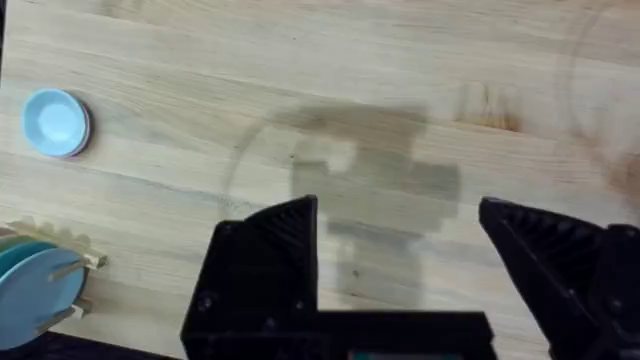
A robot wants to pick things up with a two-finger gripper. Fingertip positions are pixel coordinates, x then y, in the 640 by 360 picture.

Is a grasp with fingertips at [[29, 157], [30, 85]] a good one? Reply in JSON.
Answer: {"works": false, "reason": "slips"}

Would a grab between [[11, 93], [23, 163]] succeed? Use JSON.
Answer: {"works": false, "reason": "misses"}

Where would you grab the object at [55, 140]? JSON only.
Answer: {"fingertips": [[60, 159], [63, 87]]}

